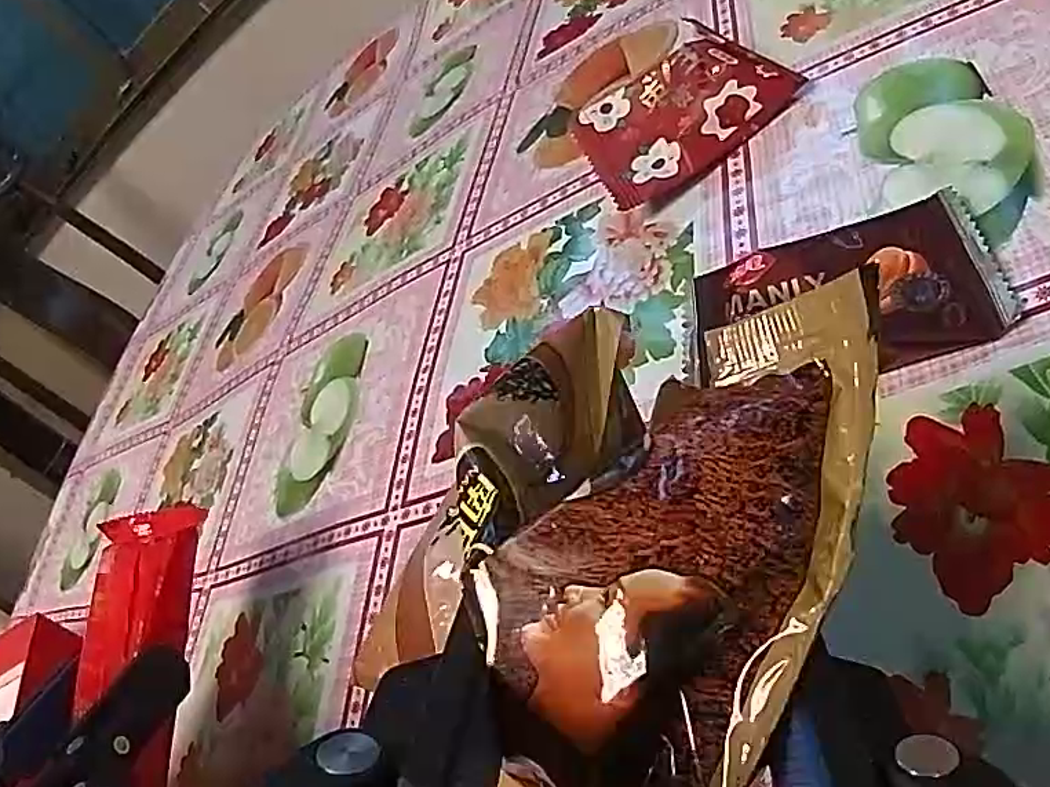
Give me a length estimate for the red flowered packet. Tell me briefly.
The length of the red flowered packet is about 6.6 cm.
